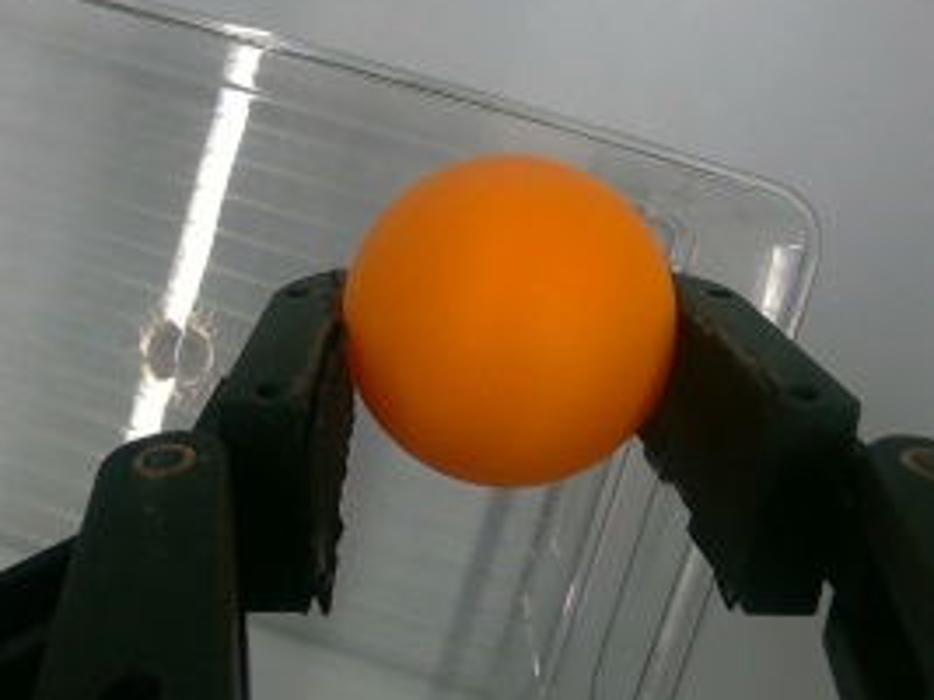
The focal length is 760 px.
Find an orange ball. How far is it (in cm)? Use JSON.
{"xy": [508, 302], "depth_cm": 7.1}
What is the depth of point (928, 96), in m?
0.201
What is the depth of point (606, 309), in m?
0.074
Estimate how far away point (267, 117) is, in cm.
21.2
